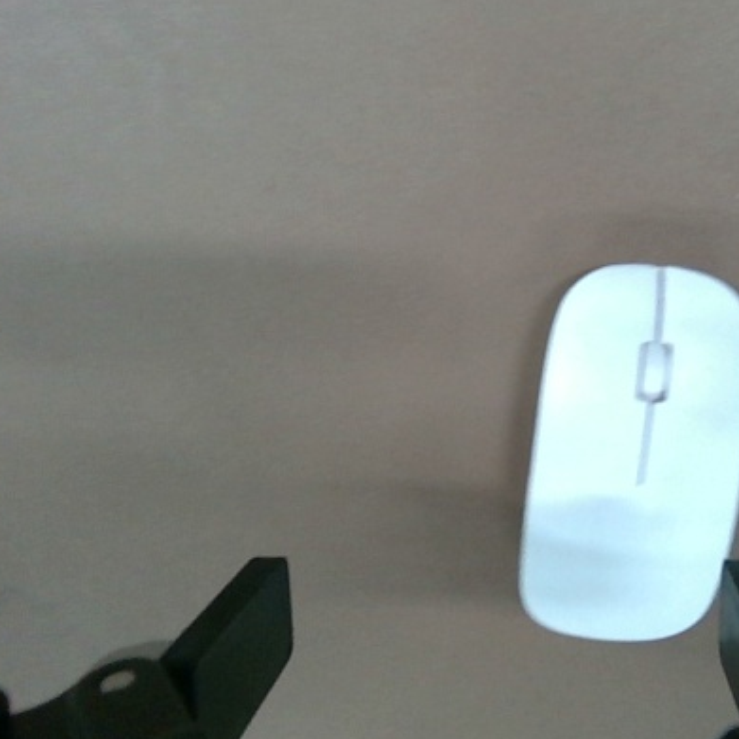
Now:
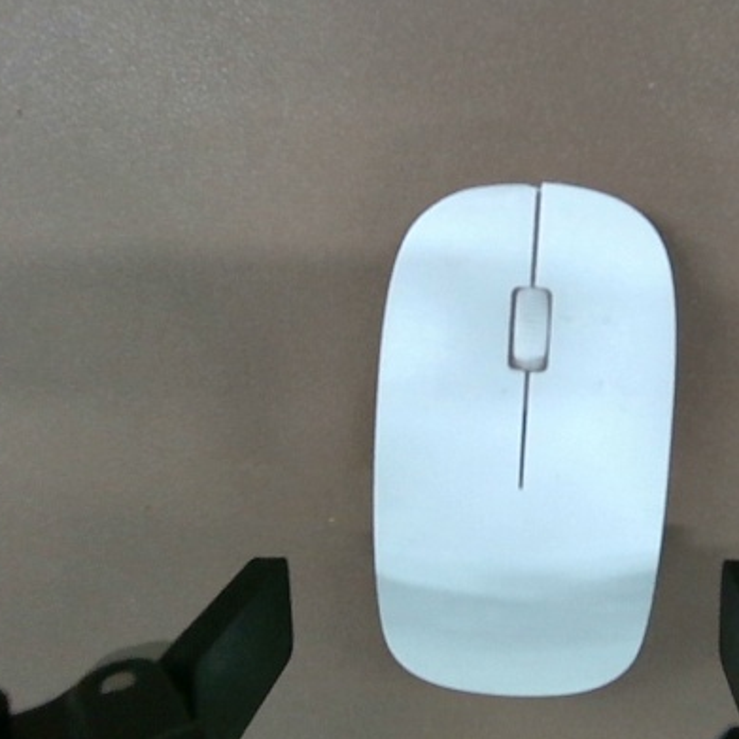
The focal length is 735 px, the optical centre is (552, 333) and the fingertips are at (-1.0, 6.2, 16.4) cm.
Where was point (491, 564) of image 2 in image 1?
[609, 539]
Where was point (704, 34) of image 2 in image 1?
out of view
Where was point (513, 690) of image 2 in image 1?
[610, 636]
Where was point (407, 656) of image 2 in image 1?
[535, 607]
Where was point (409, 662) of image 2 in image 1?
[535, 611]
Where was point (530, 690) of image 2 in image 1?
[622, 636]
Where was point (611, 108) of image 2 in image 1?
[711, 210]
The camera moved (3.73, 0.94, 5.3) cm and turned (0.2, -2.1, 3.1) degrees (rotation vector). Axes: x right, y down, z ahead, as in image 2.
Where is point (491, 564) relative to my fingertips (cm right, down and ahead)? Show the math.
Match in image 1: (609, 539)
Lens distortion: small
Without the rotation = (609, 539) rotated by (-0.2, 2.1, -3.1) degrees = (647, 538)
Shift in x = 647 - 491 = 156 px
Pixels from centre = 647 - 552 = 95 px
Depth = (focal length · move right - pixels from centre · move ahead) / shift = (735 · 3.73 - 95 · 5.3) / 156 = (2741.55 - 503.5) / 156 = 2238.05 / 156 = 14.3 cm
Right of the camera = (x - centre x) · depth / focal length = (491 - 552) · 14.3 / 735 = -1.2 cm
Down from the camera = (y - centre y) · depth / focal length = (564 - 333) · 14.3 / 735 = 4.5 cm
From the fingertips = (right, down, depth) - fingertips = (-1.2, 4.5, 14.3) - (-1.0, 6.2, 16.4) = (-0.2, -1.7, -2.1) cm
Between the fingers? no
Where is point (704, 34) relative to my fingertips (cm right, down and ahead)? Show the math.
Match in image 1: out of view, so can't triangulate
Estimated depth ≈ 14.6 cm
Right of the camera = (x - centre x) · depth / focal length = (704 - 552) · 14.6 / 735 = 3.0 cm
Down from the camera = (y - centre y) · depth / focal length = (34 - 333) · 14.6 / 735 = -5.9 cm
From the fingertips = (right, down, depth) - fingertips = (3.0, -5.9, 14.6) - (-1.0, 6.2, 16.4) = (4.0, -12.1, -1.8) cm
Between the fingers? no
